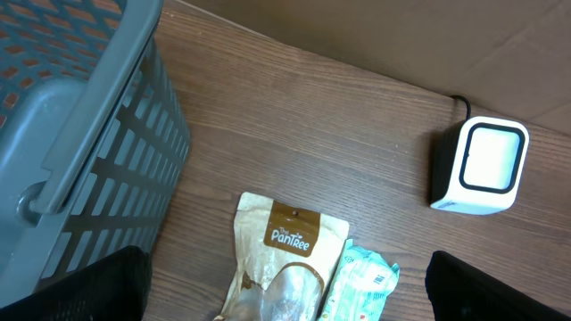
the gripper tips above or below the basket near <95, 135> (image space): below
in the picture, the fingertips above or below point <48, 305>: above
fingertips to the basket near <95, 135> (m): left 0.089, up 0.024 and forward 0.055
